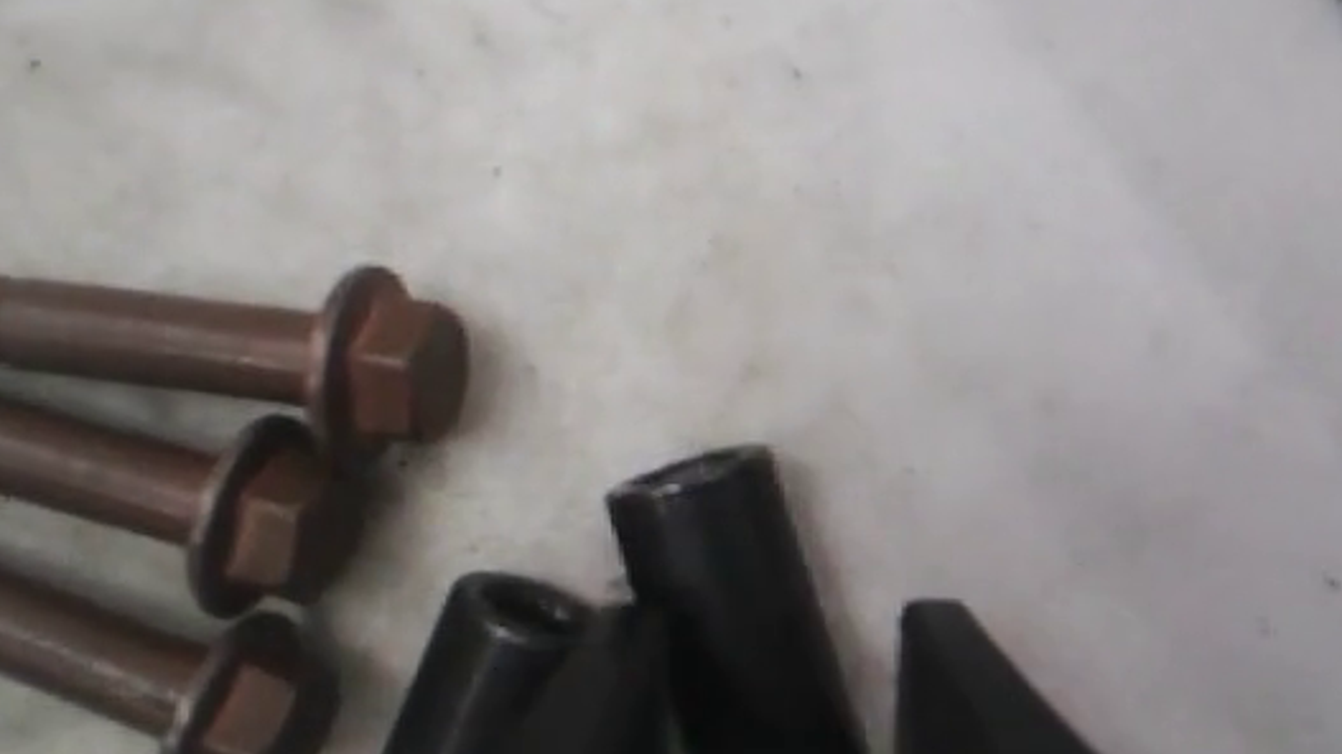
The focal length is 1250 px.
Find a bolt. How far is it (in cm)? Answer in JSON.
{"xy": [261, 515], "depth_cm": 12.1}
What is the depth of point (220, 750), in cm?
12.1
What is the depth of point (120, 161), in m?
0.14
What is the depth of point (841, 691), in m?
0.12
